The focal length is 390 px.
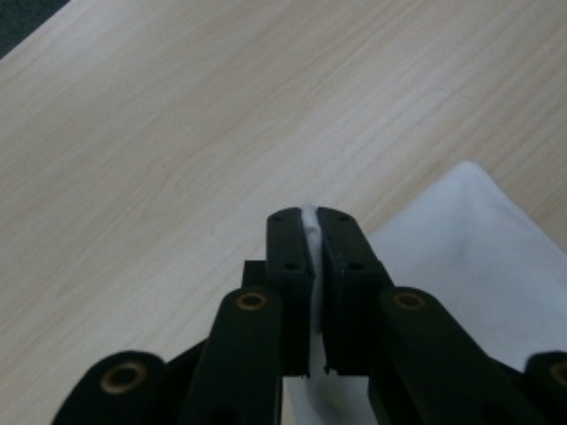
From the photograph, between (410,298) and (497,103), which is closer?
(410,298)

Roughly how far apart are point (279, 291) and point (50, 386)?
233 millimetres

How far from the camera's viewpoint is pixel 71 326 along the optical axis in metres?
0.241

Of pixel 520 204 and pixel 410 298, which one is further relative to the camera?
pixel 520 204

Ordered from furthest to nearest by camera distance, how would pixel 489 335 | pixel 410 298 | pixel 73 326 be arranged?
1. pixel 73 326
2. pixel 489 335
3. pixel 410 298

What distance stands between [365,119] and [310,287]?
0.189 m

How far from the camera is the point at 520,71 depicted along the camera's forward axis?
243 mm

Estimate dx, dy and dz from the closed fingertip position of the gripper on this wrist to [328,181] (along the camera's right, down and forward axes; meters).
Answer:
(0.021, -0.027, 0.128)

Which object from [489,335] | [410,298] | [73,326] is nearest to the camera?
[410,298]

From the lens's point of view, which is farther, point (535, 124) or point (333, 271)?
point (535, 124)

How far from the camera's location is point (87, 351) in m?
0.237

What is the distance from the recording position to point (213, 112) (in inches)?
10.06

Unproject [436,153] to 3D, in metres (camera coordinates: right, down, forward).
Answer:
(0.095, -0.037, 0.239)

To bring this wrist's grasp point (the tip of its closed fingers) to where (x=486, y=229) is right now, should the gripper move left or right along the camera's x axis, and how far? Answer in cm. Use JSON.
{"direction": "right", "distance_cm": 11.1}

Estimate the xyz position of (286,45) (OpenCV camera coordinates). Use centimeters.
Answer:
(0.2, -11.3, 25.9)

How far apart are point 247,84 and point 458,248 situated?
0.168 metres

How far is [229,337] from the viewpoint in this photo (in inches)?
2.45

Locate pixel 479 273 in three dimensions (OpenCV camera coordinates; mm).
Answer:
(112, 35, 222)

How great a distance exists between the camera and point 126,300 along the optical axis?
0.789 ft

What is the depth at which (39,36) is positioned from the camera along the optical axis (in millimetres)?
277

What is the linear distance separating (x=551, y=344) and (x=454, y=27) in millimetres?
200

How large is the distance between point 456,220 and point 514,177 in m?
0.045

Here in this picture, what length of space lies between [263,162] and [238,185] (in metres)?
0.022

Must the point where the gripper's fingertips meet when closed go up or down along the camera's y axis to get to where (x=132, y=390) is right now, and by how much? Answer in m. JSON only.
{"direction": "down", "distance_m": 0.017}

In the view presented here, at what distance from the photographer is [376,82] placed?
249mm

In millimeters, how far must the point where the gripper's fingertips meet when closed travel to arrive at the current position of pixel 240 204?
136

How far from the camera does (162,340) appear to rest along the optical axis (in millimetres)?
235
